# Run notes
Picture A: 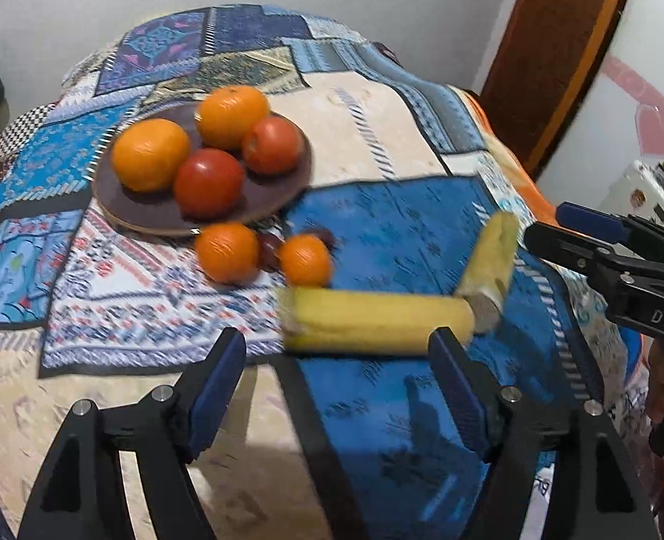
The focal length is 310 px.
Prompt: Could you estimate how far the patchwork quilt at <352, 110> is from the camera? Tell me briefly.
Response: About 302mm.

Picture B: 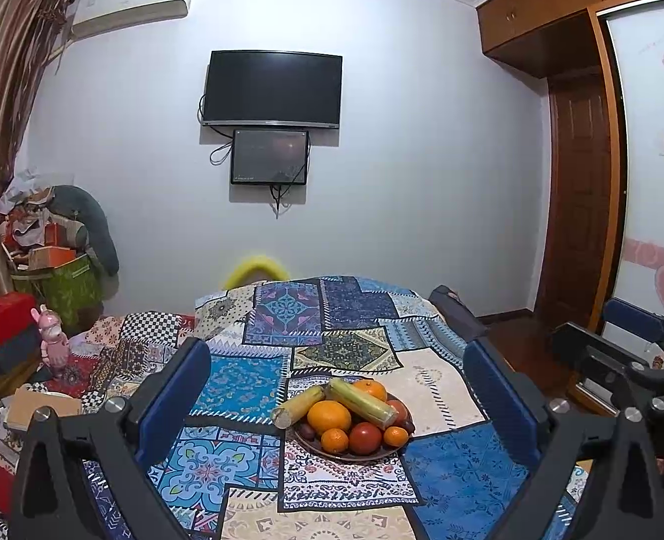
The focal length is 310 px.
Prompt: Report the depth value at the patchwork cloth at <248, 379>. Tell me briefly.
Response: Close to 560mm.

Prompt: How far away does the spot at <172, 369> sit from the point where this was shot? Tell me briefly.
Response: It's roughly 92mm from the lens.

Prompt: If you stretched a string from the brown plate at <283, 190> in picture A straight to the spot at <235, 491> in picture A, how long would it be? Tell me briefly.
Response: My estimate is 194mm.

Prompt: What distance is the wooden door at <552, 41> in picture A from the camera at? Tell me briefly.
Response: Its depth is about 1081mm.

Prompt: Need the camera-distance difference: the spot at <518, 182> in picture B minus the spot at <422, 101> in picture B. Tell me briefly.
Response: Something like 286mm.

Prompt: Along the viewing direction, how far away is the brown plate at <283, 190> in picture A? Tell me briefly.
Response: The brown plate at <283, 190> in picture A sits about 219mm away.

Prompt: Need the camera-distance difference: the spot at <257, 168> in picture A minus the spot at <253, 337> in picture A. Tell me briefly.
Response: The spot at <257, 168> in picture A is 65mm farther back.

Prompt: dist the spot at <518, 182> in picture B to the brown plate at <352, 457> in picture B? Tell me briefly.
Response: approx 2219mm

